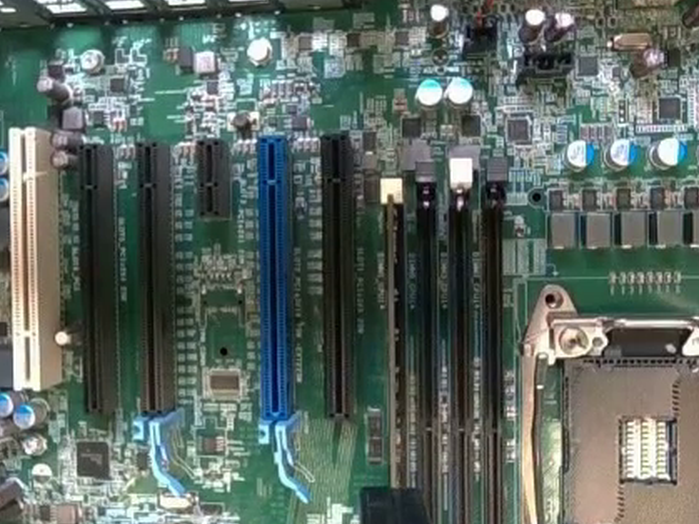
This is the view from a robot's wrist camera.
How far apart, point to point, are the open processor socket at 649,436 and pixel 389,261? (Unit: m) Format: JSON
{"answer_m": 0.099}
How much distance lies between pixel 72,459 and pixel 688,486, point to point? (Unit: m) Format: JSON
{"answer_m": 0.204}
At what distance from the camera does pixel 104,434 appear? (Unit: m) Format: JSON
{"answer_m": 0.226}
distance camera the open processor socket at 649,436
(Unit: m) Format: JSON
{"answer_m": 0.207}
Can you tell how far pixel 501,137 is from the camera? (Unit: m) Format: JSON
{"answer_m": 0.211}
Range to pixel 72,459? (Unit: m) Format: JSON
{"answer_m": 0.228}
